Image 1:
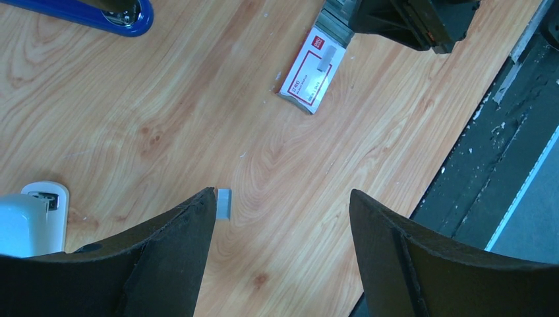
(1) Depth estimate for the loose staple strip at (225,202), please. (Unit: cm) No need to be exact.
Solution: 26 centimetres
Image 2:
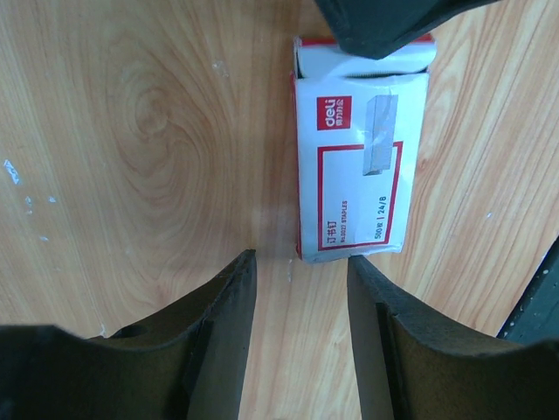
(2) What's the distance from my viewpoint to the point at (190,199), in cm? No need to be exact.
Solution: 14 centimetres
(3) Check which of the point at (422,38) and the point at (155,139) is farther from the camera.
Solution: the point at (155,139)
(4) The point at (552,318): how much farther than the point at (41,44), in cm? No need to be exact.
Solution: 8 centimetres
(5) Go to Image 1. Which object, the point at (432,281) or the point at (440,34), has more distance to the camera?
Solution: the point at (440,34)
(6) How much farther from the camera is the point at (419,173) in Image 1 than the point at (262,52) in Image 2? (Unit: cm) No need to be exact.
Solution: 21 centimetres
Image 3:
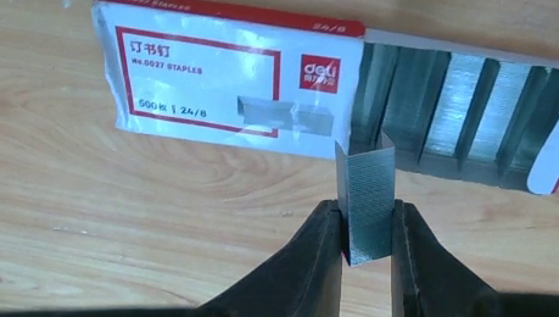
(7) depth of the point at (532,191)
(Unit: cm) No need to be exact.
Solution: 14 centimetres
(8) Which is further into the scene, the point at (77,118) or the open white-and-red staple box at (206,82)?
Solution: the point at (77,118)
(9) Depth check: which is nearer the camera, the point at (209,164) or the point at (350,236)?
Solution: the point at (350,236)
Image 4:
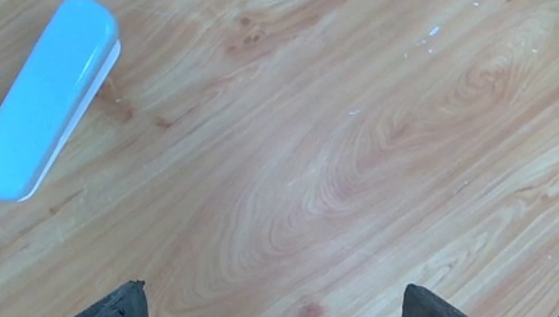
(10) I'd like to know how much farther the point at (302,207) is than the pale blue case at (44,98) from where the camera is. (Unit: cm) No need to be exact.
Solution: 8 centimetres
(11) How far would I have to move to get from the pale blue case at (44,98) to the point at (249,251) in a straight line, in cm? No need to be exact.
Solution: 14 centimetres
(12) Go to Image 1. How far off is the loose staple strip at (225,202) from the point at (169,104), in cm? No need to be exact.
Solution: 10 centimetres
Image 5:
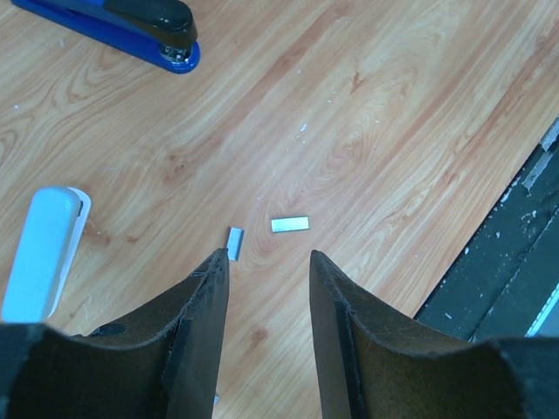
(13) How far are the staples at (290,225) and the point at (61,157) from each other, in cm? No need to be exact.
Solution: 20 centimetres
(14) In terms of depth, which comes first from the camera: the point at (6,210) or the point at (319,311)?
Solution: the point at (319,311)
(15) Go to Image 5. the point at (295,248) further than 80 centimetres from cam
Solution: no
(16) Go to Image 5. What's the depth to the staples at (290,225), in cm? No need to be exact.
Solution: 35 centimetres
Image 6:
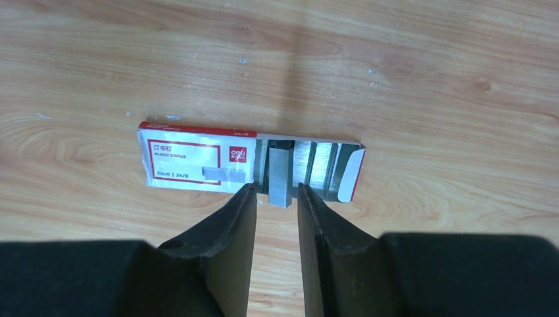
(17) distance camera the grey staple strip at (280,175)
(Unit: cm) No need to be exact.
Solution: 17 centimetres
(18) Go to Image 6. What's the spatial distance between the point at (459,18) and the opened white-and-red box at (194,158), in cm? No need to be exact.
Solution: 16 centimetres
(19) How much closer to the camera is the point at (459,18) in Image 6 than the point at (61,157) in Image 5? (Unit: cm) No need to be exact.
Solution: 16 centimetres
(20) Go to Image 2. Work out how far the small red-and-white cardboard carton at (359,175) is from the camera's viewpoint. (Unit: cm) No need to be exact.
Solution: 12 centimetres
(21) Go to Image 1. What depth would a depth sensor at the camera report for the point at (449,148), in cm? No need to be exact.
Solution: 33 centimetres
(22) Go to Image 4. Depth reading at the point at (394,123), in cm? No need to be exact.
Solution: 37 centimetres
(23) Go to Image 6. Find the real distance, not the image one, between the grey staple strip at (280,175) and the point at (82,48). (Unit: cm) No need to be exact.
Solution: 13 centimetres
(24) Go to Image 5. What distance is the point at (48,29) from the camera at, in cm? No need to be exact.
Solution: 31 centimetres
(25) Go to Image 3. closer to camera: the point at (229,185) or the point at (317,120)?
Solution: the point at (317,120)
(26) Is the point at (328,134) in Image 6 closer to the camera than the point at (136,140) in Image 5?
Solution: yes
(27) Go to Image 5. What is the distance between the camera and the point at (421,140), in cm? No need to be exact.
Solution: 40 centimetres
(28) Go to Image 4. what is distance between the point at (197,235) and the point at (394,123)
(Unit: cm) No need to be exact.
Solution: 14 centimetres
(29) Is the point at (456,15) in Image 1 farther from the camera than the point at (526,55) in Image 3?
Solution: yes
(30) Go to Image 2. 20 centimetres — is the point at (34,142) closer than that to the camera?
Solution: yes
